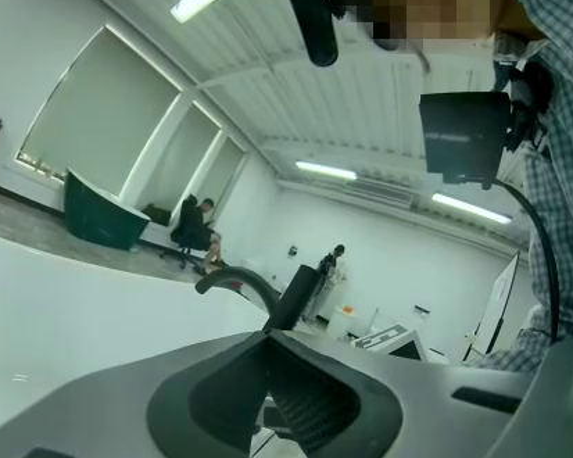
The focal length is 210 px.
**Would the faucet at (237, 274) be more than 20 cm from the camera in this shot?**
yes

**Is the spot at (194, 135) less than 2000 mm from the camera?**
no

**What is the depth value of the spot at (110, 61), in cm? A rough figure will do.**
Roughly 188 cm from the viewpoint.

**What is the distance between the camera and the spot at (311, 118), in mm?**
The depth is 3202 mm.

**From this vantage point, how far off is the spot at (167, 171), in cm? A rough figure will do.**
325 cm.

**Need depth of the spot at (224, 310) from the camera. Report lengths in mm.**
Maybe 1250 mm.

